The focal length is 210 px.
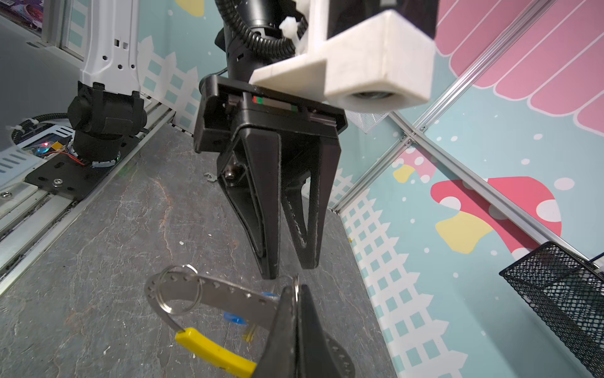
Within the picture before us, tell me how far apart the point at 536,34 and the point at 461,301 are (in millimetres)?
733

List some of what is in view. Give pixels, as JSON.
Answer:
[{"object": "curved dotted strap", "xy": [225, 295]}]

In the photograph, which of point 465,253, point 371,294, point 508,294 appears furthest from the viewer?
point 371,294

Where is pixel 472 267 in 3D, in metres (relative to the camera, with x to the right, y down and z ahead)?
(0.425, 0.196, 0.511)

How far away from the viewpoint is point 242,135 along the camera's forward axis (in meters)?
0.114

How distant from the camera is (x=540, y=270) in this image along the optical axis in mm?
317

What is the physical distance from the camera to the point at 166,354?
11.15 inches

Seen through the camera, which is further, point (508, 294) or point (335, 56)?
point (508, 294)

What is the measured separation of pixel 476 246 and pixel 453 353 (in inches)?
9.21

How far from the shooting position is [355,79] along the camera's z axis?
70mm

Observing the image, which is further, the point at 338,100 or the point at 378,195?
the point at 378,195

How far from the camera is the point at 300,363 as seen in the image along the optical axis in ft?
0.200

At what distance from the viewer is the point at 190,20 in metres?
0.557

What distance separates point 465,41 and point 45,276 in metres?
1.067

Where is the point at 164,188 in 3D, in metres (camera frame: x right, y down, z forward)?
(-0.285, 0.015, 0.458)

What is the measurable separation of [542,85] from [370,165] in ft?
1.637

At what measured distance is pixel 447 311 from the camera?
51.3 cm

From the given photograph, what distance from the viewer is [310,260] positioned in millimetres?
139
